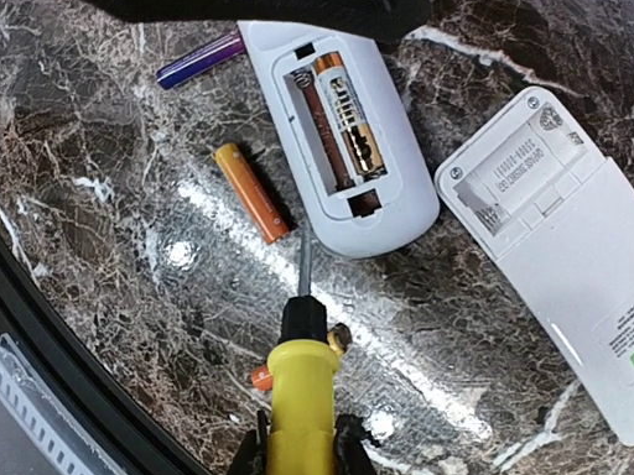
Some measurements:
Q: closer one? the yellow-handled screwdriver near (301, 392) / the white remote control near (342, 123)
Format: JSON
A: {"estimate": "yellow-handled screwdriver"}
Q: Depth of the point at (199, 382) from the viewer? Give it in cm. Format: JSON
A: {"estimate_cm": 19.1}
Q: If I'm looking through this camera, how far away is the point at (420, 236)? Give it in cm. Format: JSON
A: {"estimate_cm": 15.3}
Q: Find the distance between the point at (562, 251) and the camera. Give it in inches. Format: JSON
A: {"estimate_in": 4.9}
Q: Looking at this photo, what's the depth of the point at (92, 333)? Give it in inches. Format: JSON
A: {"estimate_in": 8.2}
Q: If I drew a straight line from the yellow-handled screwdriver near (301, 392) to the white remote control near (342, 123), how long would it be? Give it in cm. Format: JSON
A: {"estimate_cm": 8.5}
